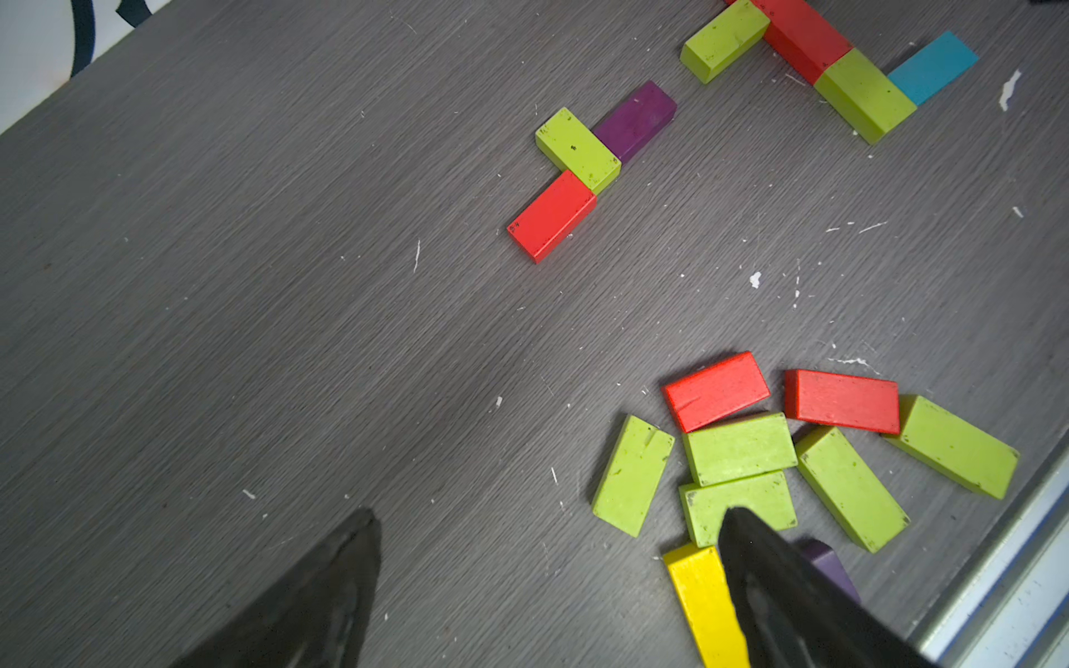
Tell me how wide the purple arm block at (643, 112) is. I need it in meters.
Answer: It's about 0.033 m across.
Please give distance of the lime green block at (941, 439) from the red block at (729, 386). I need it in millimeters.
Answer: About 122 mm apart.
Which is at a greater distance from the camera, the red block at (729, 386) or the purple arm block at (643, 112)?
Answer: The purple arm block sits farther back.
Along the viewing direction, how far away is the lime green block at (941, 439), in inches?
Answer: The lime green block at (941, 439) sits about 8.6 in away.
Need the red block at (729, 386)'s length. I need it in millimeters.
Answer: Best guess, 58 mm.
